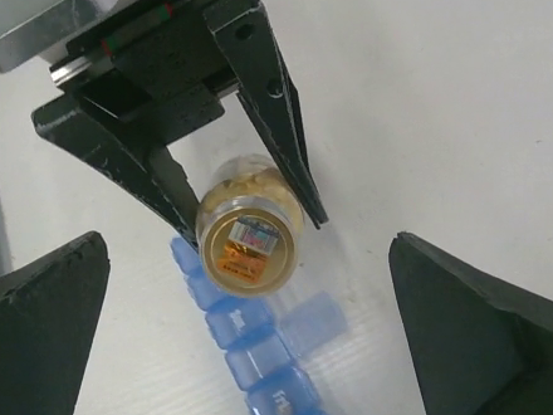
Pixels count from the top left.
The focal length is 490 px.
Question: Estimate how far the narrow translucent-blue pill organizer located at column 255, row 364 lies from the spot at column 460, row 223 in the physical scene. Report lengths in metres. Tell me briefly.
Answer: Somewhere around 0.166 m.

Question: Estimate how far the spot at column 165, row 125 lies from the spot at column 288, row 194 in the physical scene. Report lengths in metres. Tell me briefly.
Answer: Somewhere around 0.076 m.

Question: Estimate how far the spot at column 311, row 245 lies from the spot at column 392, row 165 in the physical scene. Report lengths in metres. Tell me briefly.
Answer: Somewhere around 0.084 m.

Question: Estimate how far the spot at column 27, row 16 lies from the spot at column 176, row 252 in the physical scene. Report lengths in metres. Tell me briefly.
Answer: Somewhere around 0.229 m.

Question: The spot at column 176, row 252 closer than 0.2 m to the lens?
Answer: No

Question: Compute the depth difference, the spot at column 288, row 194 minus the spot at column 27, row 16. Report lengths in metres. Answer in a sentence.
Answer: The spot at column 288, row 194 is 0.097 m farther back.

